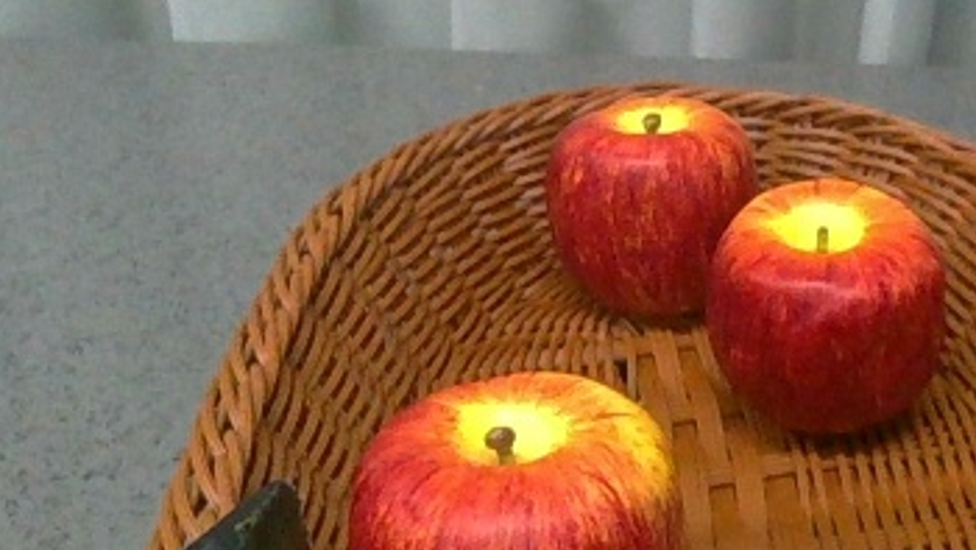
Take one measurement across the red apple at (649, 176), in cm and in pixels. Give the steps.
True size: about 7.3 cm
Opposite edges: (594, 297), (685, 99)
Apparent size = sqrt((685 - 594)^2 + (297 - 99)^2) = 218 px
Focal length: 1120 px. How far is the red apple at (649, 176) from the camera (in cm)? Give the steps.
Depth = focal length * true size / apparent size = 1120 * 7.3 / 218 = 37.5 cm
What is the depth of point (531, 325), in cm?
38.4
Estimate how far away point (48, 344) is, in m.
0.389
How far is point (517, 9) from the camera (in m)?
0.661
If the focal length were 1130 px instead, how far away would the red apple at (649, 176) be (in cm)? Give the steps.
Depth = focal length * true size / apparent size = 1130 * 7.3 / 218 = 37.8 cm
